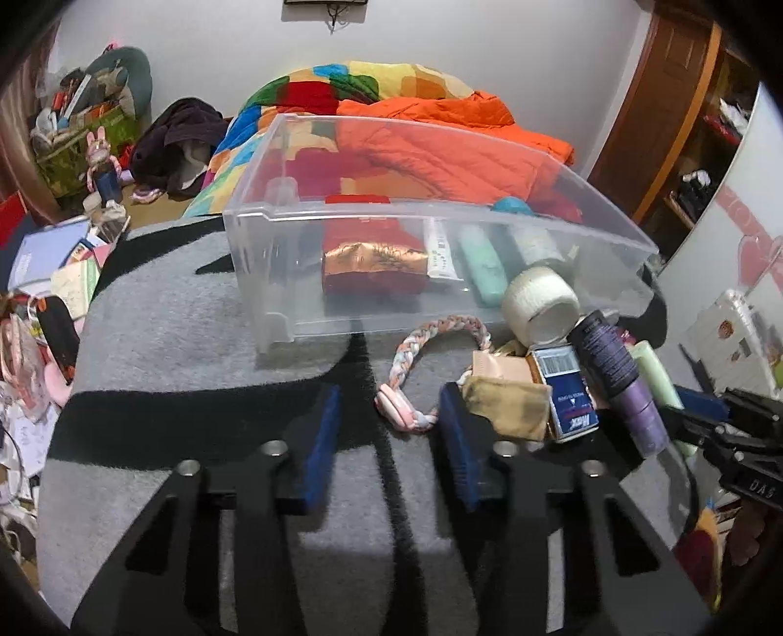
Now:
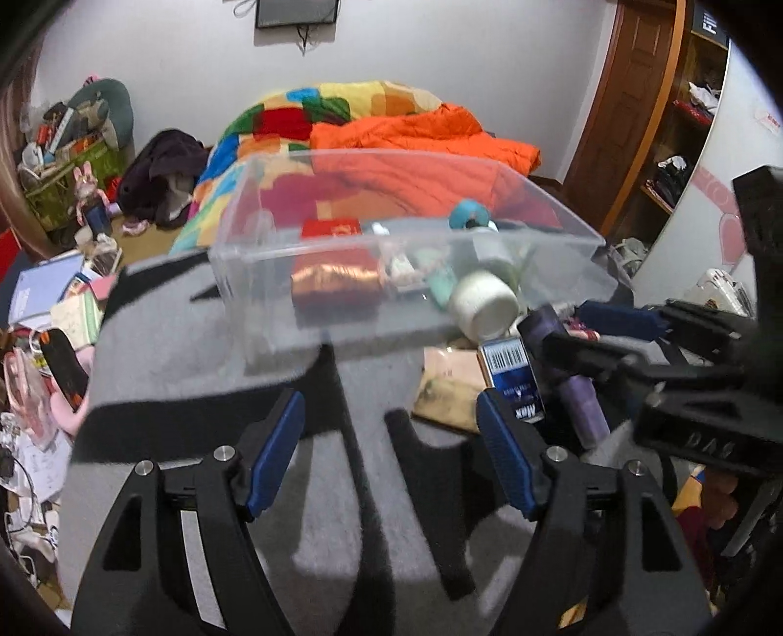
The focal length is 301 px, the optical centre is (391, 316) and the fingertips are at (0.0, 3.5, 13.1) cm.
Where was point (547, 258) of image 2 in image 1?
[590, 261]
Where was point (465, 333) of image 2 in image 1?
[518, 336]
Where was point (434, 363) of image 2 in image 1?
[484, 368]
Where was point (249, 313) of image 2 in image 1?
[266, 292]
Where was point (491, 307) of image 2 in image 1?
[551, 310]
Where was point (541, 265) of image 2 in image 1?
[584, 269]
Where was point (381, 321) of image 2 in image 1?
[422, 314]
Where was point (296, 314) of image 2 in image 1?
[323, 297]
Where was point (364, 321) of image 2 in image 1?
[402, 313]
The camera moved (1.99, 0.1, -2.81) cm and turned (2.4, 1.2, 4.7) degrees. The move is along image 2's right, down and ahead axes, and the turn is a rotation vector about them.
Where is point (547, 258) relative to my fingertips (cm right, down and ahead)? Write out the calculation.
Match in image 1: (590, 261)
Lens distortion: too large to triangulate
Depth ~ 17.9 cm
Right of the camera ~ 10.4 cm
Down from the camera ~ -3.9 cm
From the fingertips = (right, down, depth) - fingertips = (10.4, -3.9, 17.9) - (0.0, 3.5, 13.1) = (10.4, -7.4, 4.8) cm
Is that point where the fingertips would close? no
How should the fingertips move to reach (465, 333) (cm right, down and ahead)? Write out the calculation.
Match in image 1: (518, 336)
Lens distortion: too large to triangulate
Depth ~ 16.9 cm
Right of the camera = (x - centre x) * depth / focal length = (465 - 391) * 16.9 / 301 = 4.2 cm
Down from the camera = (y - centre y) * depth / focal length = (333 - 316) * 16.9 / 301 = 1.0 cm
From the fingertips = (right, down, depth) - fingertips = (4.2, 1.0, 16.9) - (0.0, 3.5, 13.1) = (4.2, -2.5, 3.8) cm
Is that point where the fingertips would close? no
